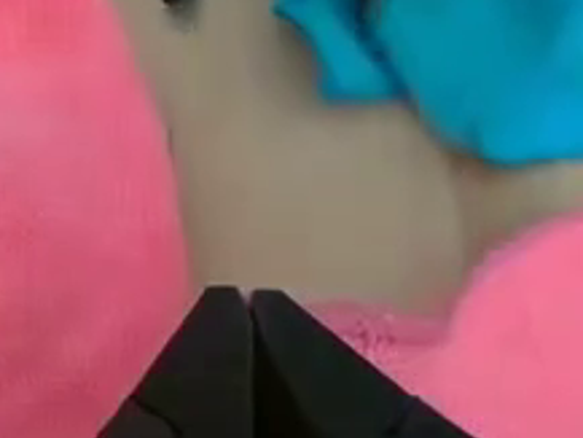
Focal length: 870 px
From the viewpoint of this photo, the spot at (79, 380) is 22.1 centimeters away.
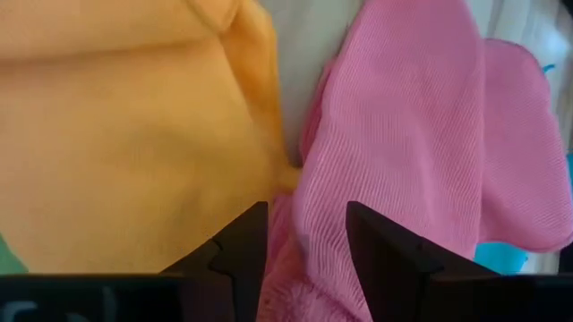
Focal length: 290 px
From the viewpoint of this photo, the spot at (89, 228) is 12.9 centimeters away.
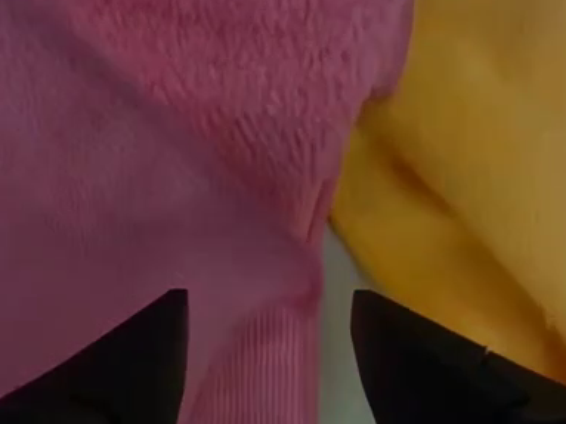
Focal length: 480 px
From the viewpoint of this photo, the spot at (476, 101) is 13.9 centimeters away.
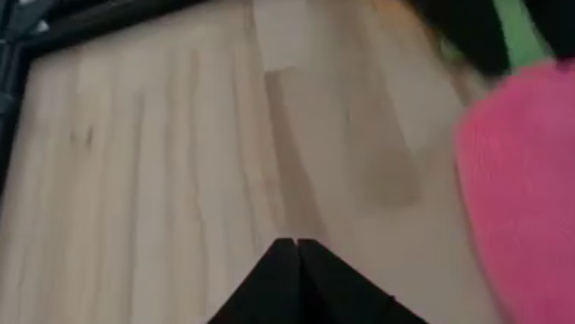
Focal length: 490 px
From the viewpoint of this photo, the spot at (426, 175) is 33.3 centimeters away.
